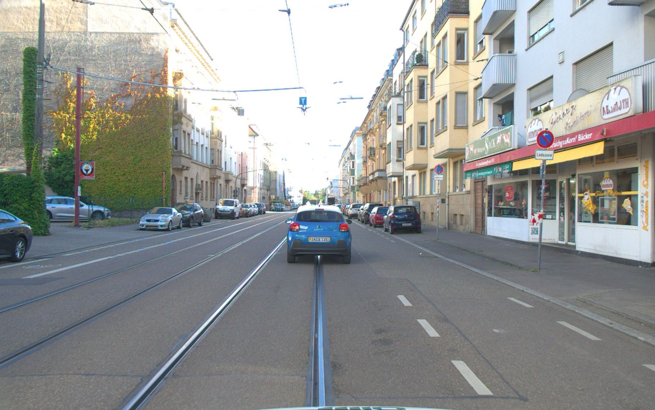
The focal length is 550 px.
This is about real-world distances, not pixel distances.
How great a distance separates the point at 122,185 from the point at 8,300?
38.0 metres

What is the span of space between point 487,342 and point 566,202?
45.8ft

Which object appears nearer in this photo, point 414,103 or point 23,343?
point 23,343

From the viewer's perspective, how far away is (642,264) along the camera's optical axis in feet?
43.2

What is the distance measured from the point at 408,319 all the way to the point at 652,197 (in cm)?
835

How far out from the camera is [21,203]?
2285cm

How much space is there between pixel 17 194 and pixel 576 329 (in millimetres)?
22596

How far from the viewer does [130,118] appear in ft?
148

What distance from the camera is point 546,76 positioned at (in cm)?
1884

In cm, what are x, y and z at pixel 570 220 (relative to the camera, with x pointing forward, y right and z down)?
(1890, 815, 62)

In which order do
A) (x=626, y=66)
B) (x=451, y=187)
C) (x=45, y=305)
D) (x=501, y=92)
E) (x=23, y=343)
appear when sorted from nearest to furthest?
(x=23, y=343) → (x=45, y=305) → (x=626, y=66) → (x=501, y=92) → (x=451, y=187)

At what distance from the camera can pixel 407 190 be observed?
4895 cm

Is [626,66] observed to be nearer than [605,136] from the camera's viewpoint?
No

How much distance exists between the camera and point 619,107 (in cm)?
1221

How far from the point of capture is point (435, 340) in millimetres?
6594

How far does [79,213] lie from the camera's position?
1173 inches

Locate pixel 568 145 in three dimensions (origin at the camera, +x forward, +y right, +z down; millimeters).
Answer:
(14608, 6238, -1428)

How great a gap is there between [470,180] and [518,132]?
22.5 ft

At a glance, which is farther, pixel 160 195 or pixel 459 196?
pixel 160 195

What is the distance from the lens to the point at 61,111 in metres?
45.0

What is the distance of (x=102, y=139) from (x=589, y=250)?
130ft

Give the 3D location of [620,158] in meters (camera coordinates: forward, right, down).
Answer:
(14.26, 7.44, -1.07)

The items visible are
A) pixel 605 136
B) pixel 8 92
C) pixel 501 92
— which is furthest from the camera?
pixel 8 92
